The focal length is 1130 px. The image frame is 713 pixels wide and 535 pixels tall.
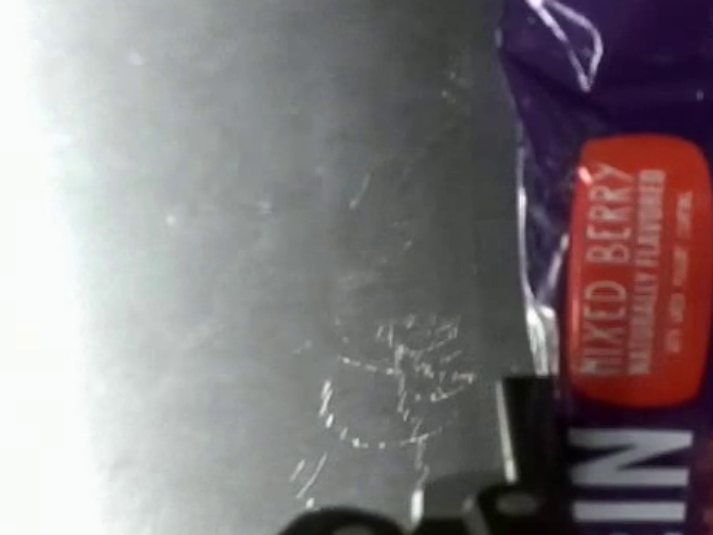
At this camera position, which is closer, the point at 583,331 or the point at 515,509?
the point at 515,509

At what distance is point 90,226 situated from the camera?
274mm

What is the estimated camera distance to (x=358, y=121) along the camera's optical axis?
0.902 ft

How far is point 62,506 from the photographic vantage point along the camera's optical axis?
0.942ft

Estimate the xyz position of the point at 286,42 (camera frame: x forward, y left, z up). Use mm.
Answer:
(269, 16, 52)

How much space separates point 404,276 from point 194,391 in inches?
2.36

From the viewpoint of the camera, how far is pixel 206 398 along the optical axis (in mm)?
286

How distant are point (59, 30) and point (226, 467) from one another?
0.370 feet

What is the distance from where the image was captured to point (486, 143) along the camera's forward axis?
0.280 meters

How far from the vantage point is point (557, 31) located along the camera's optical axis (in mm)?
138

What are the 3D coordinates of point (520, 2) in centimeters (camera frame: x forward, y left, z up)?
(13.9, -2.0, 3.3)

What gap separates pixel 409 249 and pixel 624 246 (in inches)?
5.64

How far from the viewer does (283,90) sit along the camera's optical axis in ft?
0.890

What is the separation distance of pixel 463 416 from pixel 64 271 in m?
0.106

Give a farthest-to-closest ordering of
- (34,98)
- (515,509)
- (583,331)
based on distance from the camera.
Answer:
(34,98), (583,331), (515,509)

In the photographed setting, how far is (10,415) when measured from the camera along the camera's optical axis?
0.281 meters

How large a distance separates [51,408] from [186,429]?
0.033 m

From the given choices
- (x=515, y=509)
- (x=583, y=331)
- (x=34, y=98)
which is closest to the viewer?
(x=515, y=509)

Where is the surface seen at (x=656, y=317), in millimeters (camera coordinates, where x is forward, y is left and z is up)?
(144, -39, -7)

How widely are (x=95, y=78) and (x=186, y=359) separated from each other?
70 millimetres

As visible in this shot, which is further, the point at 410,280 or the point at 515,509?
the point at 410,280

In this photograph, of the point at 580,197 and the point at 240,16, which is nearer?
the point at 580,197

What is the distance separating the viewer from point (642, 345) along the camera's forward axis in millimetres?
145
